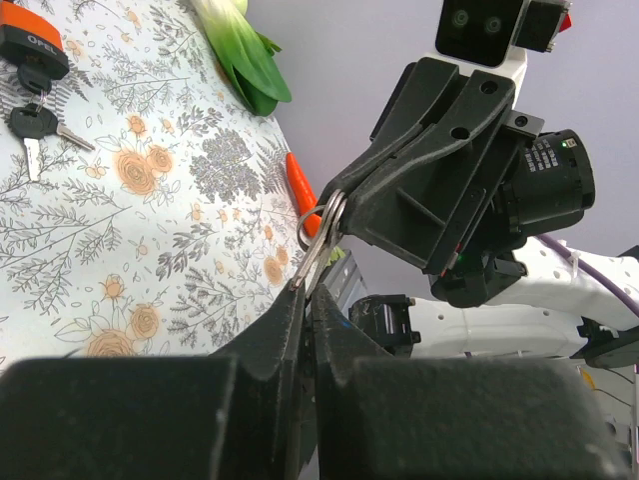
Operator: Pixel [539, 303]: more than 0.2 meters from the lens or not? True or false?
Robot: true
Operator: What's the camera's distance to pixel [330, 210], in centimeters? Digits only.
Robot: 13.7
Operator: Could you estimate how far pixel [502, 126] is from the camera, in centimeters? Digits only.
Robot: 20.1
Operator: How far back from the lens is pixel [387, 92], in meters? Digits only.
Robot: 0.651
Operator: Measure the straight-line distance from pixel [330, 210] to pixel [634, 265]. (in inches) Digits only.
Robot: 15.9
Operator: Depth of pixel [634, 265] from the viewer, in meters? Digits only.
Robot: 0.386
